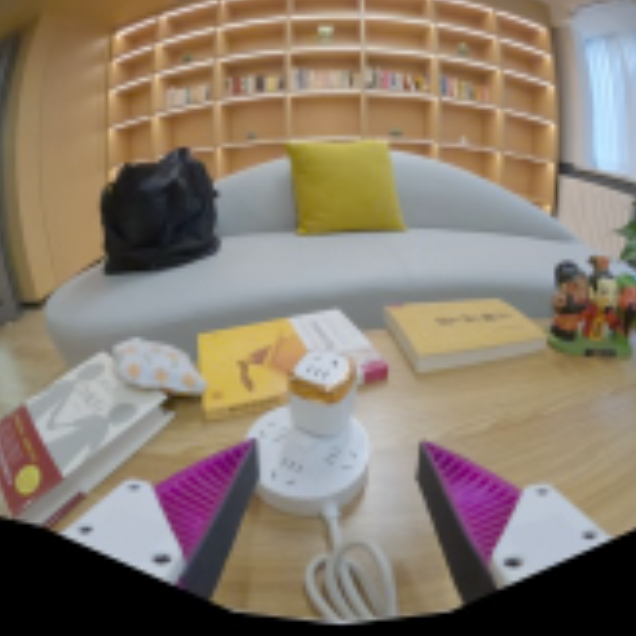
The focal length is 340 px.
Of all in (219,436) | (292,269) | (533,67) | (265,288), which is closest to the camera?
(219,436)

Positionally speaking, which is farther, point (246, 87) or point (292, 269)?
point (246, 87)

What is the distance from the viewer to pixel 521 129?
2268mm

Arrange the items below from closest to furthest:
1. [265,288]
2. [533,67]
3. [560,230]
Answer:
[265,288]
[560,230]
[533,67]

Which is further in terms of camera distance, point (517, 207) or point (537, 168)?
point (537, 168)

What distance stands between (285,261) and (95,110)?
242.3cm

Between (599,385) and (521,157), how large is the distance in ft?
9.338

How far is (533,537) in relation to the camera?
0.064m

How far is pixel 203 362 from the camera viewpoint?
0.373 metres

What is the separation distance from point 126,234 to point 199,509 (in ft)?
3.000

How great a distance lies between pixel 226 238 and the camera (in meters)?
1.182

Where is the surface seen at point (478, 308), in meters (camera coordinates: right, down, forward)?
(0.234, -0.014, 0.457)

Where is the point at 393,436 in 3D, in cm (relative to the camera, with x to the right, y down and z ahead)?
(6.7, 10.7, 28.8)

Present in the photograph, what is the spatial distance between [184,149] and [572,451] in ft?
4.004

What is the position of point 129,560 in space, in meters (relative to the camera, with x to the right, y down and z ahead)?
(-0.049, 0.061, 0.057)

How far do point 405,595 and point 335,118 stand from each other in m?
2.763

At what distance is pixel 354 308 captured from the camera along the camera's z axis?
31.24 inches

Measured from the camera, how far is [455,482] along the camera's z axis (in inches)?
4.29

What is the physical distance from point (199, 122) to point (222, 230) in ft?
5.918

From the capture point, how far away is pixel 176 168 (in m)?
0.829

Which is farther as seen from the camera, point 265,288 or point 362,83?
point 362,83

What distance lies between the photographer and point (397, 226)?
46.62 inches

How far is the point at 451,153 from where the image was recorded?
7.894 feet
